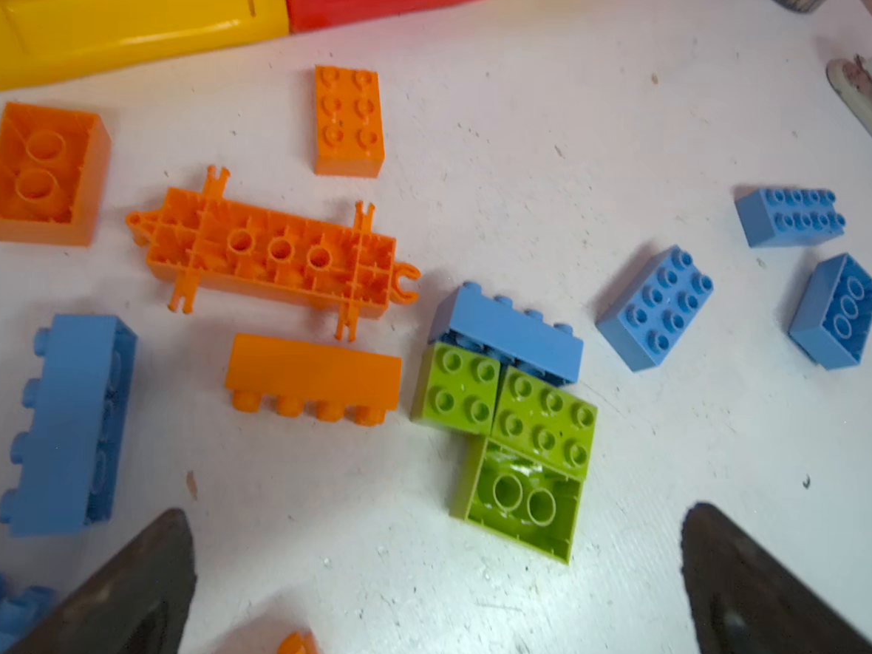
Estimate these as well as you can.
How long is the blue side-lying brick located at (828, 332) physically? [millimetres]
=> 69 mm
How far is the orange brick located at (40, 196) from where the picture was taken? [millimetres]
=> 194 mm
